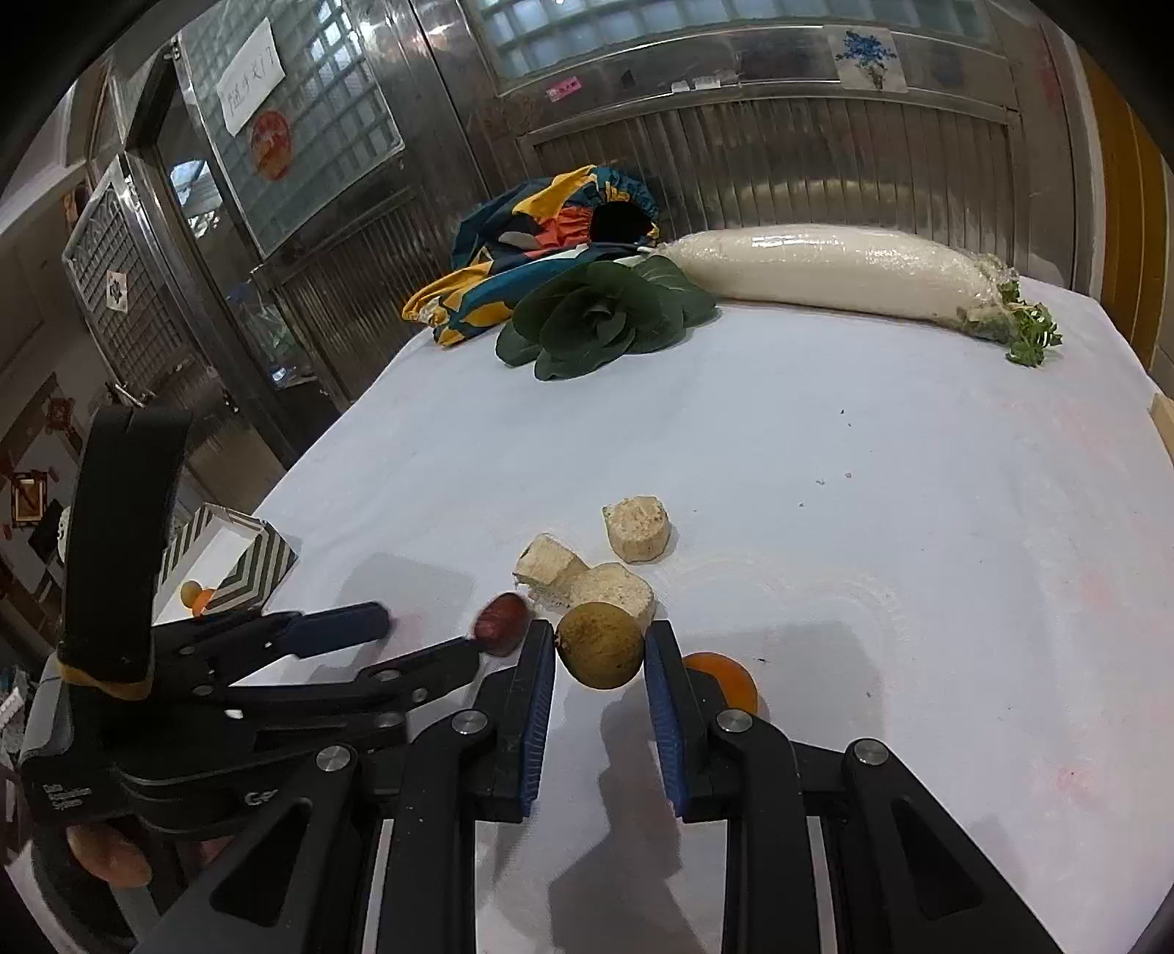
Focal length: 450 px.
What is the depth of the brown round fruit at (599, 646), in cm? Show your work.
True span: about 2.3 cm
Opposite edges: (599, 602), (599, 688)
Span in the image = 688 - 602 = 86 px
Depth = focal length * true span / span in the image = 450 * 2.3 / 86 = 12.0 cm
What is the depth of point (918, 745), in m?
0.103
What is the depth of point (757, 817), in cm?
5.4
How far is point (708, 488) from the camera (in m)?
0.207
